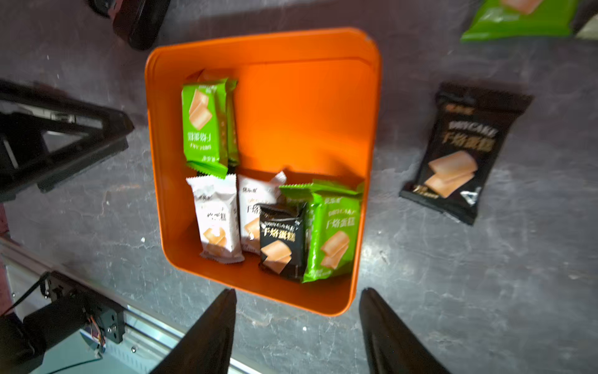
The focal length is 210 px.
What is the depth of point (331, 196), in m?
0.168
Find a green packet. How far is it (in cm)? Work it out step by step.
Position in the image: (333, 213)
Endpoints: (318, 180), (341, 274)
Size in pixels = sqrt((341 - 318)**2 + (274 - 180)**2) = 97 px
Actual size ~ 8.2 cm
Distance from the camera = focal length * actual size / size in pixels = 210 * 8.2 / 97 = 17.8 cm
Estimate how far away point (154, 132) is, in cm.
18.8
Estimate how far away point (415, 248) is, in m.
0.187
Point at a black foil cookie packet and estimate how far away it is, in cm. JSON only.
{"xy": [478, 113], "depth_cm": 14.3}
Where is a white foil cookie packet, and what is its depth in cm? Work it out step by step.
Position in the image: (215, 191)
Endpoints: (211, 175), (219, 261)
Size in pixels = sqrt((219 - 211)**2 + (261 - 175)**2) = 86 px
Actual size ~ 8.5 cm
Distance from the camera = focal length * actual size / size in pixels = 210 * 8.5 / 86 = 20.8 cm
